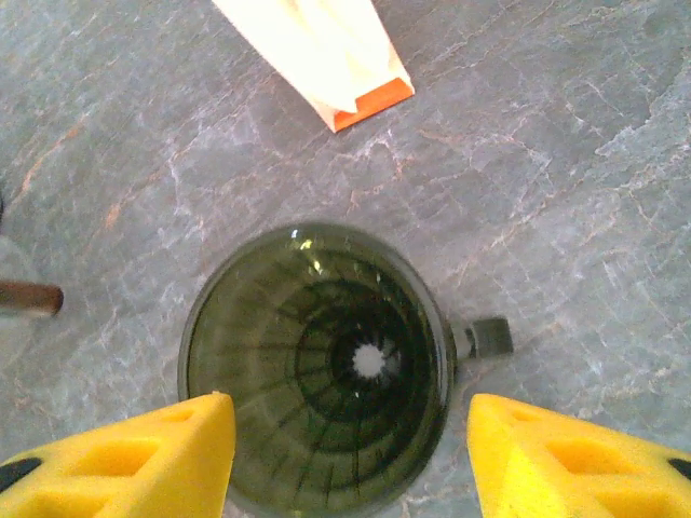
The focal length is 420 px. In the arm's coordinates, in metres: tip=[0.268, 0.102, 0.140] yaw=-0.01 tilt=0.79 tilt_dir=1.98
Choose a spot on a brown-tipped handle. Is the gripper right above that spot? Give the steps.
Brown-tipped handle: at (27, 299)
Going straight down, the gripper lands at: (416, 395)
Error right in the picture ≈ -0.241 m
Error up in the picture ≈ 0.049 m
Picture right, in the arm's axes = (cos(yaw), sin(yaw)) = (cos(-0.01), sin(-0.01)) = (1.000, -0.010)
Picture up, in the arm's axes = (-sin(yaw), cos(yaw)) = (0.010, 1.000)
Move = error right × picture right + error up × picture up = -0.241 × (1.000, -0.010) + 0.049 × (0.010, 1.000) = (-0.241, 0.051) m
New position = tip + move = (0.268, 0.102) + (-0.241, 0.051) = (0.027, 0.153) m
Length of the move = √((-0.241)² + 0.051²) = 0.246 m
Lined up (within 0.02 m)? 0.246 ≥ 0.02, so no
